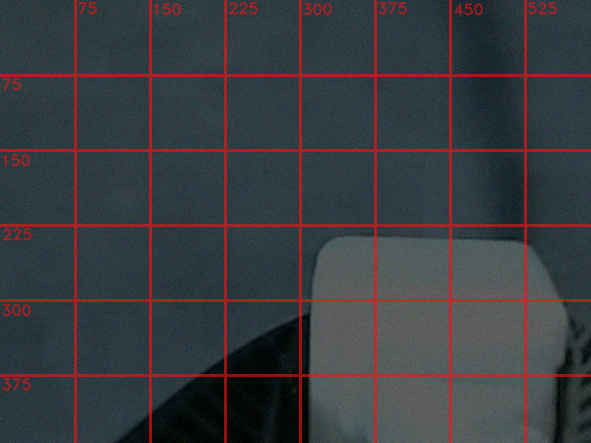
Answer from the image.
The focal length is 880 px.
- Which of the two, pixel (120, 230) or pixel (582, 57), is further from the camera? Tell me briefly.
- Pixel (120, 230).
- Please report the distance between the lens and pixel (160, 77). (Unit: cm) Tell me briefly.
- Roughly 15.8 cm from the viewpoint.
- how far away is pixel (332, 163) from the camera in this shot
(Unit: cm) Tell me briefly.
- It's about 15.7 cm away.
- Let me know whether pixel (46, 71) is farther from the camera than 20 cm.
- no
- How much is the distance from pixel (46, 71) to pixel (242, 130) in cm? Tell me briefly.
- That's roughly 3.6 cm.
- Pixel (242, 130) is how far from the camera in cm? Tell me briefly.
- Looks like 15.8 cm.
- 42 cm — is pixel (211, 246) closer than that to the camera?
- yes
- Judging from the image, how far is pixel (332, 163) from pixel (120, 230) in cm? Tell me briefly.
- Just about 4.4 cm.
